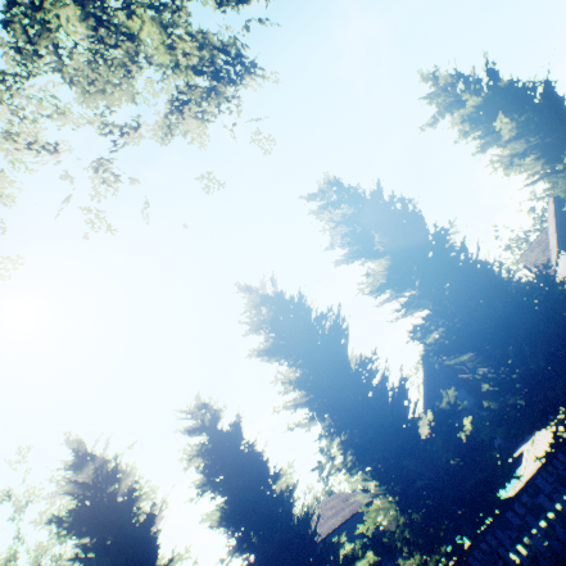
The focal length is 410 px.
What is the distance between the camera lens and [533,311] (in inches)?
398

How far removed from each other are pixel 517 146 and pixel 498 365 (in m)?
7.63

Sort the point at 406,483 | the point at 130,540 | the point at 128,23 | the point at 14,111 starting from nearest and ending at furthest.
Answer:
1. the point at 128,23
2. the point at 14,111
3. the point at 406,483
4. the point at 130,540

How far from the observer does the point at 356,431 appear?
13.1 m

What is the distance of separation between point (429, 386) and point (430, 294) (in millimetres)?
29597

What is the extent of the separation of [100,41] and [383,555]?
55.3ft

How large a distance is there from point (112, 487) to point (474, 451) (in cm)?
1481

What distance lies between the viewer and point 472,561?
977 cm

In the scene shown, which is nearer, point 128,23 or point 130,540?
point 128,23

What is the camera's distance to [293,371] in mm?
14999

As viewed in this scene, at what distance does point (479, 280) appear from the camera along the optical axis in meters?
11.4

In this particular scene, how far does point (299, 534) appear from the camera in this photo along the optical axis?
1383cm

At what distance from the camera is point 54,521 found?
17.2 meters

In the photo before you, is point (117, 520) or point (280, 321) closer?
point (280, 321)

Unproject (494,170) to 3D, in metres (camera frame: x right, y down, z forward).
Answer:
(7.82, -4.18, 14.08)

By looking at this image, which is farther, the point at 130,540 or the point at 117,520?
the point at 117,520

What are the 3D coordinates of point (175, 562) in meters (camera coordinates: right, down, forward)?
(-3.95, 10.46, 17.47)

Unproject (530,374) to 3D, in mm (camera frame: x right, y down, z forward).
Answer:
(6228, 2226, 10103)

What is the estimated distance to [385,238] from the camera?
1284cm

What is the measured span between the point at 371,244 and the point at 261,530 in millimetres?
10676

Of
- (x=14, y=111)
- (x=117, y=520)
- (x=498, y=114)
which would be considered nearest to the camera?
(x=14, y=111)

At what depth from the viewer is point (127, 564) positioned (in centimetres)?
1625

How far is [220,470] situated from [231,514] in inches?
60.3
